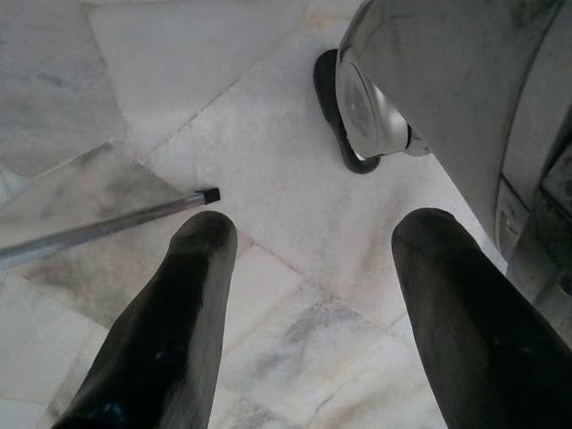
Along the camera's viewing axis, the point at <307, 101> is 54.1cm out.
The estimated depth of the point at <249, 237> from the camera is 59.8cm.
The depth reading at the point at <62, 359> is 65.8cm.
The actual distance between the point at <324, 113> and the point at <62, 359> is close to 64.0cm.
